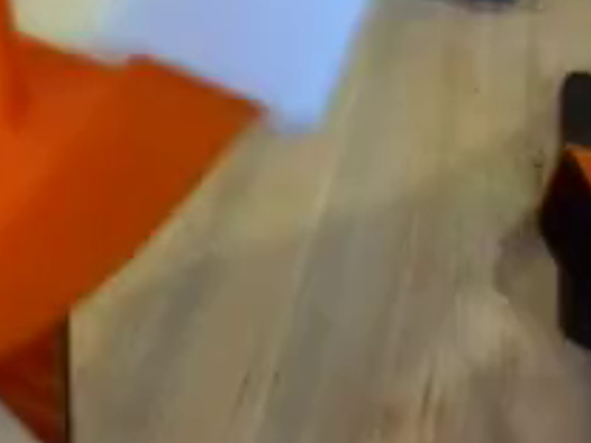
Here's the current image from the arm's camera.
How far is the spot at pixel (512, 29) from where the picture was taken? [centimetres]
62.3 cm

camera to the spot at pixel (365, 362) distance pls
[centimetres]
40.0 cm

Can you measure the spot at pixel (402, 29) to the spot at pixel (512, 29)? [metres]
0.067 m

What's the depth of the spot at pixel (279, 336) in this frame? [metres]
0.400 m

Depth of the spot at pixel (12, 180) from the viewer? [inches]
4.6 in

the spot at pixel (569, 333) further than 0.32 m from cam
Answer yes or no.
Yes

